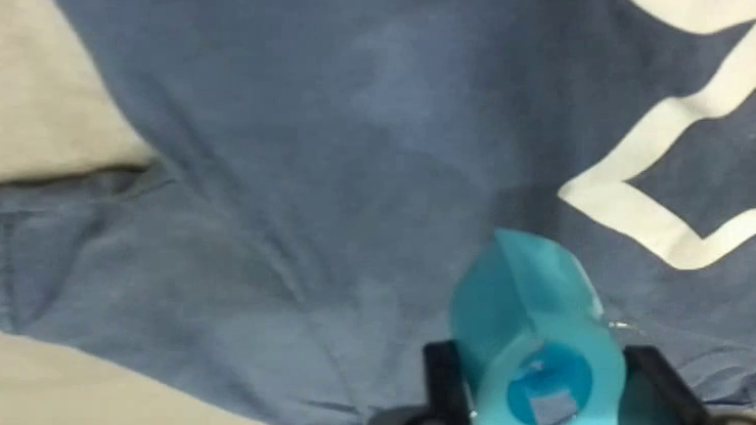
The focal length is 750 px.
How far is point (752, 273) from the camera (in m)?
0.271
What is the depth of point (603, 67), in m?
0.189
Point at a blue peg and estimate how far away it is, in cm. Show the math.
Location: (558, 303)
Endpoints: (464, 371), (614, 336)
Span in the image = √((614 − 464)² + (371 − 336)²) = 154 px
Real span ≈ 3.0 cm
Depth = focal length × real span ÷ span in the image = 750 × 3.0 ÷ 154 = 14.6 cm
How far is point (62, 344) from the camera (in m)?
0.260
